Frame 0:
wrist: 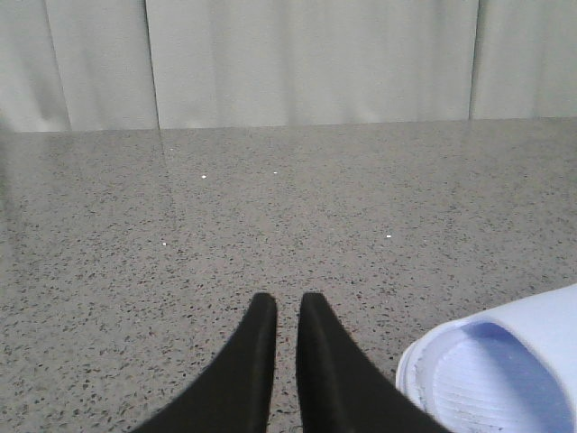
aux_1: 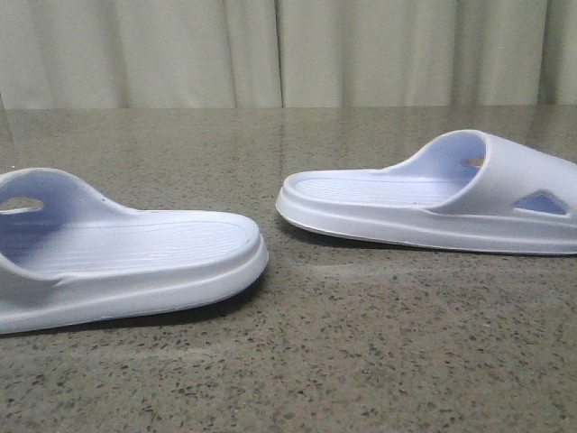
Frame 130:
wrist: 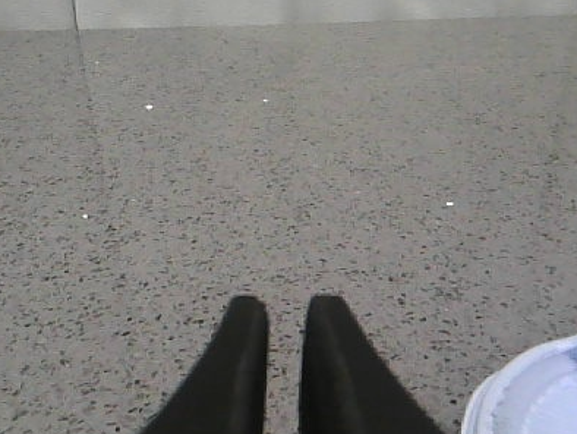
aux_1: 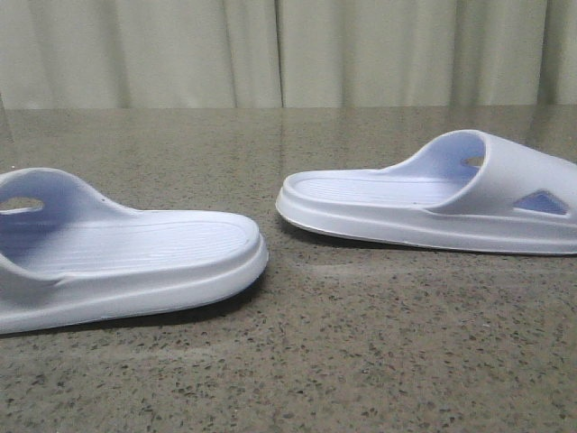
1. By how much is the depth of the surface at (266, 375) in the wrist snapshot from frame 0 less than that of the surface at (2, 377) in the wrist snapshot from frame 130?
16.2 cm.
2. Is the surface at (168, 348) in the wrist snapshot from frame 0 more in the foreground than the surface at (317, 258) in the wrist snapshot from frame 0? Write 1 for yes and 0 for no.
1
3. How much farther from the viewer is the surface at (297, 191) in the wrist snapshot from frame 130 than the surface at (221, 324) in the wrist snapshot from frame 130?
24.0 cm.
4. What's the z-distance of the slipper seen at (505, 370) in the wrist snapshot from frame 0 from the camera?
18.9 cm.
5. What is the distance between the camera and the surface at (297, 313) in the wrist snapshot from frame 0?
25.1 cm.
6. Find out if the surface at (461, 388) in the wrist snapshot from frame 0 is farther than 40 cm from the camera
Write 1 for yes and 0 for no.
0
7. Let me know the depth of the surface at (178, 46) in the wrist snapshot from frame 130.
55.0 cm.
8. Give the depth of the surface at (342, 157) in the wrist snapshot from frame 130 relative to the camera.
37.4 cm.
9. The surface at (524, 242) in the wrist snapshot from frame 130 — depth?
30.1 cm.
